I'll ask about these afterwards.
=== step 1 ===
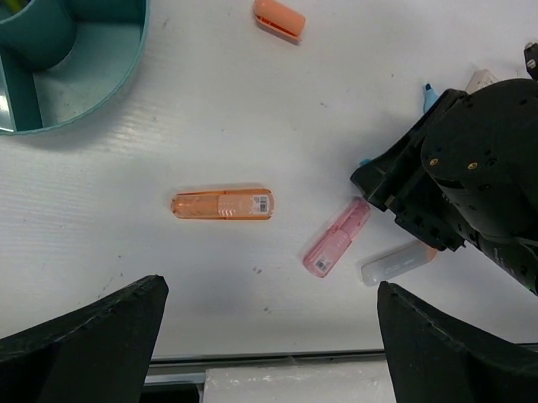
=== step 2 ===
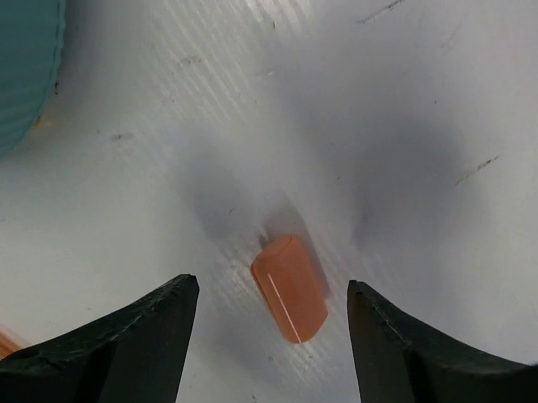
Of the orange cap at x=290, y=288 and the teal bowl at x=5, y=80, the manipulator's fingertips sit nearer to the orange cap.
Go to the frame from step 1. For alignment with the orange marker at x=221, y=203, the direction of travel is left.
